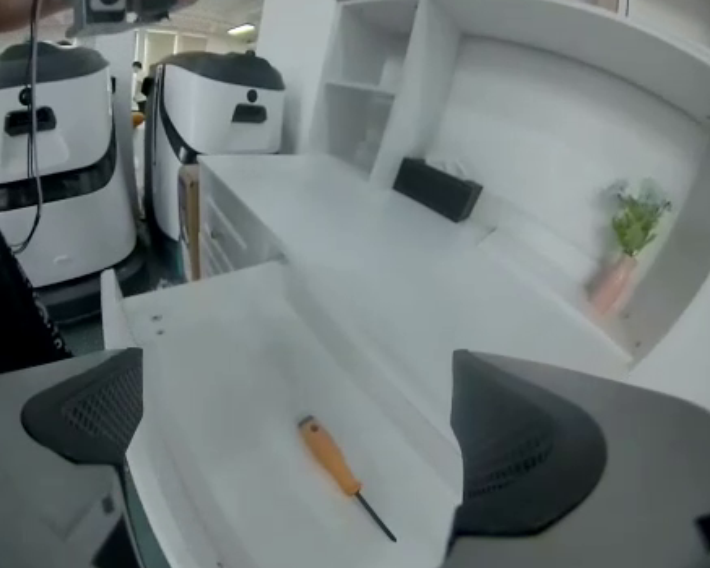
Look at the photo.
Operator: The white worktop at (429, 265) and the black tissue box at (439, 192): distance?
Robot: 10.9 inches
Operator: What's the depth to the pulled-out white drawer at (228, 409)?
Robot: 9.7 inches
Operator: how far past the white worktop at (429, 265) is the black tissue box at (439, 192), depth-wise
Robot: 7.2 inches
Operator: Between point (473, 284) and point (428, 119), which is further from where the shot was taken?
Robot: point (428, 119)
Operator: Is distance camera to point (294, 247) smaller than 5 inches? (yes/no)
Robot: no
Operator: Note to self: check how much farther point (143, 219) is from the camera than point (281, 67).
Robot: 6.7 inches
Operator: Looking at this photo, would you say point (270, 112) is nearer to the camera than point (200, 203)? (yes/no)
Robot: no
